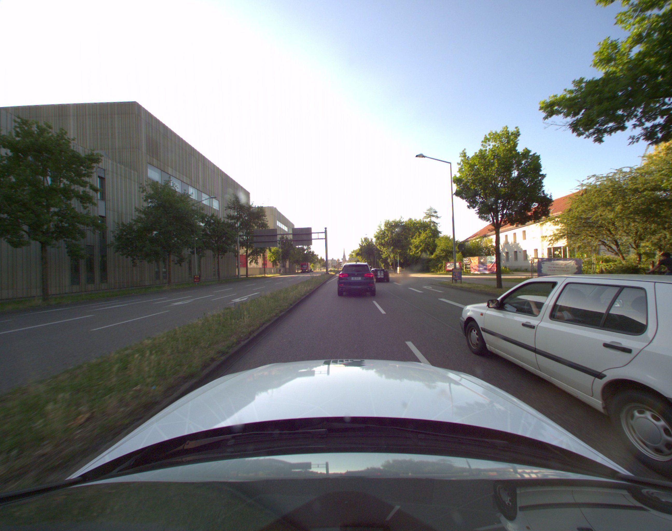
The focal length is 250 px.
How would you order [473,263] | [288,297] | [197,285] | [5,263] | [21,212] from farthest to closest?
1. [473,263]
2. [197,285]
3. [5,263]
4. [21,212]
5. [288,297]

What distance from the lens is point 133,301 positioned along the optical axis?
15.0 m

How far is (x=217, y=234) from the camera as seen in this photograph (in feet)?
108

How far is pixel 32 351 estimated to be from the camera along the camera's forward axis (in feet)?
16.5

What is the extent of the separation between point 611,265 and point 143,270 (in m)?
45.5

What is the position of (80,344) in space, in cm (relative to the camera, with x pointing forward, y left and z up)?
(530, 549, -167)

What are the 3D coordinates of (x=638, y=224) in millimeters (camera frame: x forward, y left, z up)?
(12567, -14907, 1954)

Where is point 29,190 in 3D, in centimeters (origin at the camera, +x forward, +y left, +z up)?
(1305, 1614, 377)

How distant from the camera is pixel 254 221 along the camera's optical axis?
153 feet

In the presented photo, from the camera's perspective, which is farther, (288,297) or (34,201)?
(34,201)

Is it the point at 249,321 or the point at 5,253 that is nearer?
the point at 249,321

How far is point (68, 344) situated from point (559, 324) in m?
8.62

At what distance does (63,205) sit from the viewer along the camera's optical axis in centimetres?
1386

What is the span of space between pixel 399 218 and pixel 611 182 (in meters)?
28.7

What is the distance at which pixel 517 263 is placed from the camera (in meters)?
47.5

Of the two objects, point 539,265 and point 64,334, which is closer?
point 64,334

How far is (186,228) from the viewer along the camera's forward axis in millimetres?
26774

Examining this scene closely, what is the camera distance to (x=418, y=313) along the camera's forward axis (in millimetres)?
7859

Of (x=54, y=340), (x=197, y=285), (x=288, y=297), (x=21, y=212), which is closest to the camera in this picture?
(x=54, y=340)

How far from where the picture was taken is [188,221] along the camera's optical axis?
23.0m

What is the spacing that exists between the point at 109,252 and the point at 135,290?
6.08m

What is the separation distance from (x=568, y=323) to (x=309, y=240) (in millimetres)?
40103

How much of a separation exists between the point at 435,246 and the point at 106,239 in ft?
169
